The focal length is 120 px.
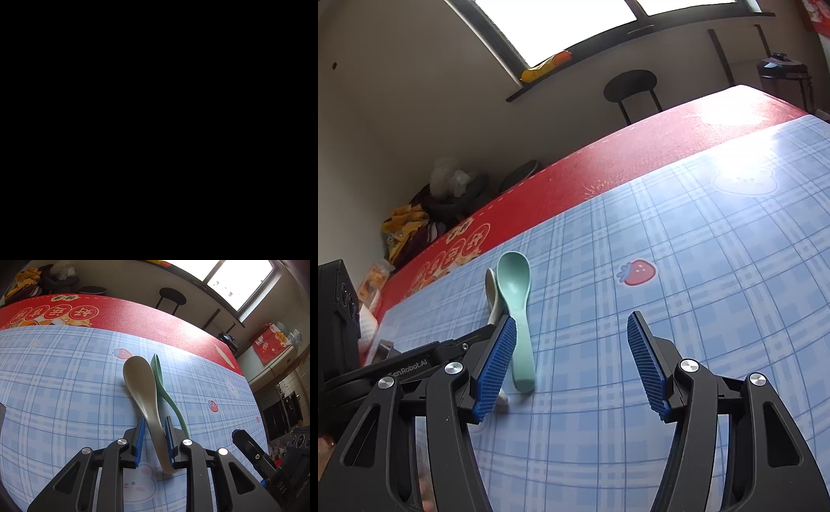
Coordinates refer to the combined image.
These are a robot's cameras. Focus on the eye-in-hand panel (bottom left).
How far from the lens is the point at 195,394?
19.7 centimetres

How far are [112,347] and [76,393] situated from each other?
0.093m

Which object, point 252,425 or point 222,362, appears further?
point 222,362

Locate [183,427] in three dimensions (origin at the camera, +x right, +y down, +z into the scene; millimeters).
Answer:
(34, 45, 130)

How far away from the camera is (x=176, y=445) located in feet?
0.252

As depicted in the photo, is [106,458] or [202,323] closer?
[106,458]

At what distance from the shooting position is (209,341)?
1.284 ft

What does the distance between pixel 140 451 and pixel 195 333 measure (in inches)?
15.48

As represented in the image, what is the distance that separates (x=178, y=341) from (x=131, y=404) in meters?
0.208

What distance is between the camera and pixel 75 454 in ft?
0.274

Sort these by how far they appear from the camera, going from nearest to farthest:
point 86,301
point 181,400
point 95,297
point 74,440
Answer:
point 74,440 < point 181,400 < point 86,301 < point 95,297

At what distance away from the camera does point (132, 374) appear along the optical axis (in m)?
0.143

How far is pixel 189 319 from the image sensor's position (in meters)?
1.072

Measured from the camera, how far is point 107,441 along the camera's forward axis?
4.16 inches

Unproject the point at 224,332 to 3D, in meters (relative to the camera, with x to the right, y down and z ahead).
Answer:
(0.889, -0.717, 1.186)

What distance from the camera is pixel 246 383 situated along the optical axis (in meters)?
0.370

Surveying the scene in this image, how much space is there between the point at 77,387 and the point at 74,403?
0.021m
